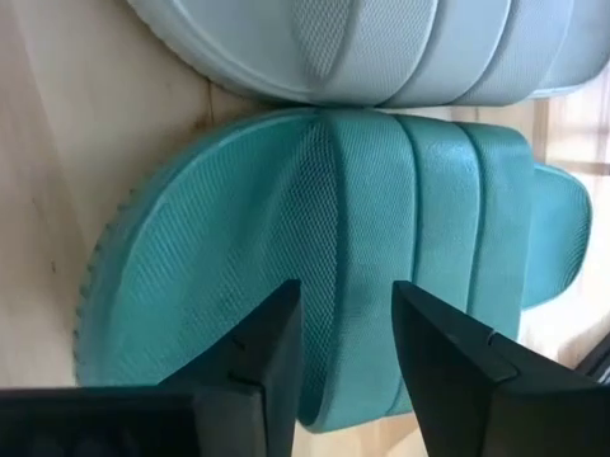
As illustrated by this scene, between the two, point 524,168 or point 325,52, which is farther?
point 524,168

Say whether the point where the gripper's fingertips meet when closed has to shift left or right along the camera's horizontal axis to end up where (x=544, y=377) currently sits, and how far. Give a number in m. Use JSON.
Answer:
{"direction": "right", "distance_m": 0.020}

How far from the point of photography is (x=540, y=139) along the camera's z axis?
0.824ft

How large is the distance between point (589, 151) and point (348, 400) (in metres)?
0.29

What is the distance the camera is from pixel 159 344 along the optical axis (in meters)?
0.11

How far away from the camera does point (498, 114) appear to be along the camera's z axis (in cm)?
22.0

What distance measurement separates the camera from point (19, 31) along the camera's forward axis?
100 mm

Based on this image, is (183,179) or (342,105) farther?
(342,105)

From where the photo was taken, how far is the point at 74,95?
108 millimetres

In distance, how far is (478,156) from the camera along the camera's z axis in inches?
4.96

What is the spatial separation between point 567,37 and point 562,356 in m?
0.25

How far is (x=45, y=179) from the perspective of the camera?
0.11 meters

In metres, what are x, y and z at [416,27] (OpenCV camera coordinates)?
(0.029, -0.053, 0.106)

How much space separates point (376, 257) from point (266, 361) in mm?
52

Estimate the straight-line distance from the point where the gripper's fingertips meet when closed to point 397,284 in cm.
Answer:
1.1

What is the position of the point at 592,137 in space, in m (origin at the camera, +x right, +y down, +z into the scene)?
(0.213, -0.067, 0.295)

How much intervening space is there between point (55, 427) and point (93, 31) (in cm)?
10.5

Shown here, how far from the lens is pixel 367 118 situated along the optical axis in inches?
4.48

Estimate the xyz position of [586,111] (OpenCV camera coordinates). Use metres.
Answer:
(0.199, -0.083, 0.282)

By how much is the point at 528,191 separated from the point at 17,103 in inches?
5.97

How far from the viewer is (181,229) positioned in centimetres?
10.7

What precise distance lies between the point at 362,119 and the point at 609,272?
363mm

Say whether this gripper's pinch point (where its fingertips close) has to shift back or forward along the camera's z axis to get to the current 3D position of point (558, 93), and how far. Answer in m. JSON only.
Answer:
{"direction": "forward", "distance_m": 0.095}

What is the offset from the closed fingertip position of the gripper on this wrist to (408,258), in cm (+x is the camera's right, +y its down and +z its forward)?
(1.5, -1.0, 0.6)

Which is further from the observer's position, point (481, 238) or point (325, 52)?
point (481, 238)
